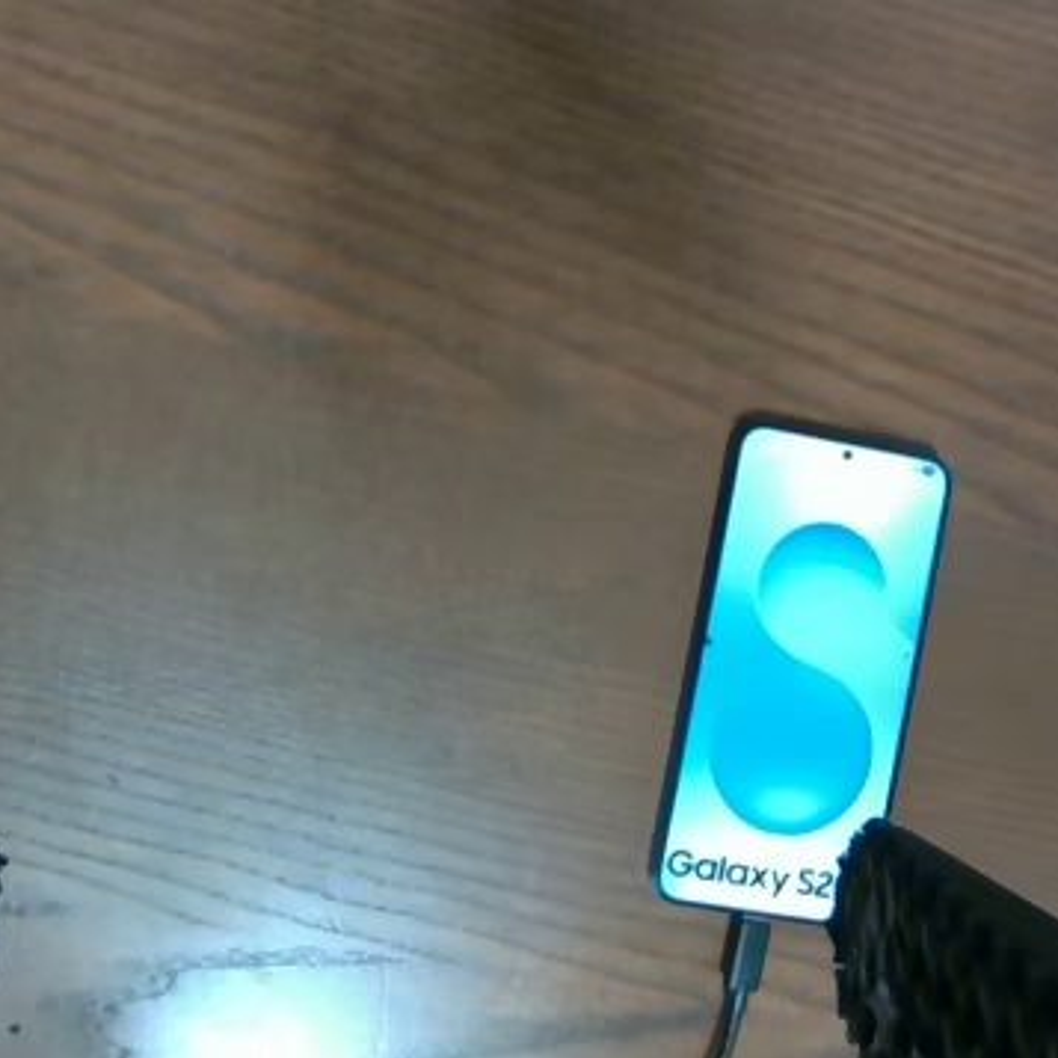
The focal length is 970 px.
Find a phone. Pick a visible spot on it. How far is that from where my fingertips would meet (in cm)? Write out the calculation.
Where the fingertips would meet: pixel (412, 876), depth ≈ 9.5 cm
Phone: pixel (834, 493), depth ≈ 30.9 cm
Forward = object depth - fingertip depth = 30.9 - 9.5 = 21.4 cm
Right of the fingertips ≈ 13.3 cm
Down from the fingertips ≈ -4.7 cm
Straight-line distance = √(forward² + right² + down²) = √(21.4² + 13.3² + (-4.7)²) = 25.6 cm
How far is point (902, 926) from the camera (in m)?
0.08
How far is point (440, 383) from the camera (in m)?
0.30
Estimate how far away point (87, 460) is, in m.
0.29
